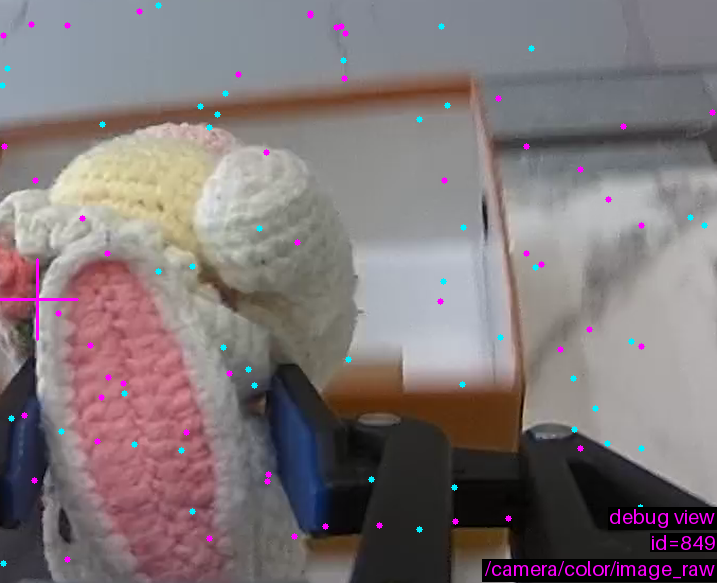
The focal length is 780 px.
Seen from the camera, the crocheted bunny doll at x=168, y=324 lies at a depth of 5 inches.
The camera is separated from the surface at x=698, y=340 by 16 inches.
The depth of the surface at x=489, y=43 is 56 inches.
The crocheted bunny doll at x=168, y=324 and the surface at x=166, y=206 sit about 1 inch from each other.
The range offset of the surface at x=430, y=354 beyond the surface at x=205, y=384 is 12 inches.
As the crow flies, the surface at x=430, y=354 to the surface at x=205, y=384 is 13 inches.
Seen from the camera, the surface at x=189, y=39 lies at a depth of 58 inches.
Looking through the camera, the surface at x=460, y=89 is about 17 inches away.
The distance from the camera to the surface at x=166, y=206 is 5 inches.
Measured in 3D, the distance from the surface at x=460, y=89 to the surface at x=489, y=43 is 43 inches.
